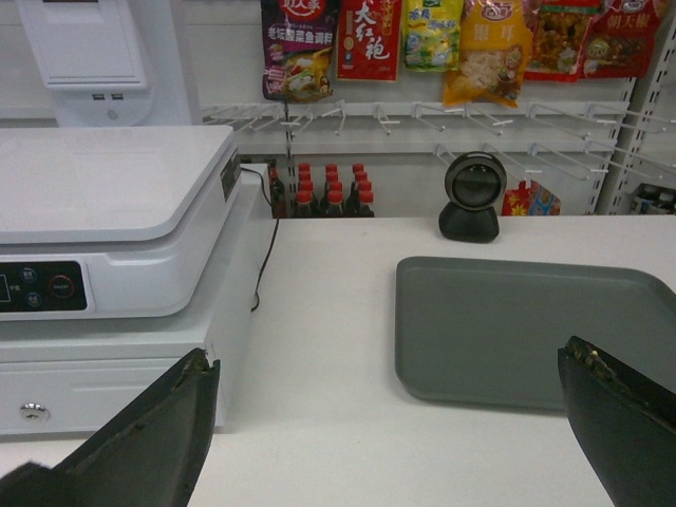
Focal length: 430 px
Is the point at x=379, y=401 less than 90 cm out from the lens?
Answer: yes
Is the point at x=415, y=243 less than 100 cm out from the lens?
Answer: yes
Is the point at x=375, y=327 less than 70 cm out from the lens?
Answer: yes
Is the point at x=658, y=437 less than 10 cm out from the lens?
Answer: yes
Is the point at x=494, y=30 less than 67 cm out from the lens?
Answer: no
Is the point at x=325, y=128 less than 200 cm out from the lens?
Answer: yes
